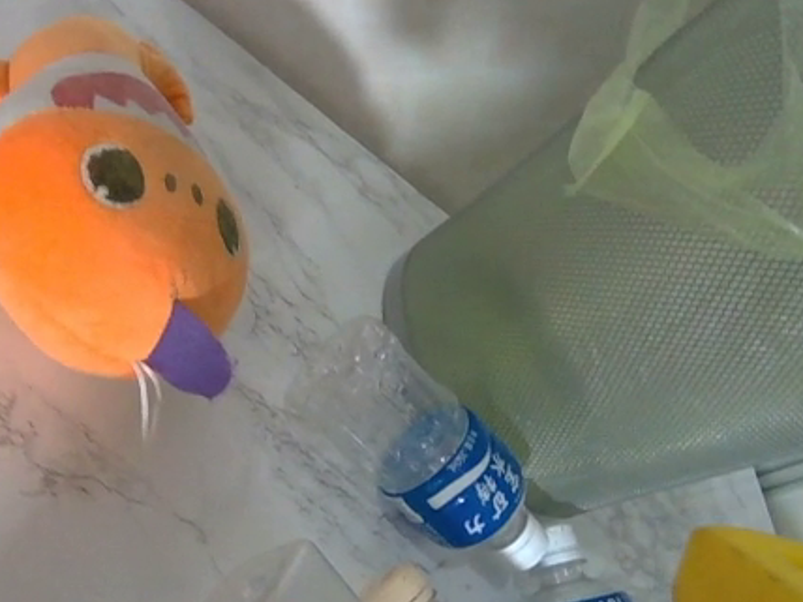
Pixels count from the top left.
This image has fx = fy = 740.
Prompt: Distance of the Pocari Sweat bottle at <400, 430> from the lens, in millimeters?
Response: 349 mm

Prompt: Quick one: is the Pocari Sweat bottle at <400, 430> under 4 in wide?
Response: yep

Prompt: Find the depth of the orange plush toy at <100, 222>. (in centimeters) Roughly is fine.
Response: 24 cm

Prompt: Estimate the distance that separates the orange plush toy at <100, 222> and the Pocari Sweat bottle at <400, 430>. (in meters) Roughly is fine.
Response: 0.18 m

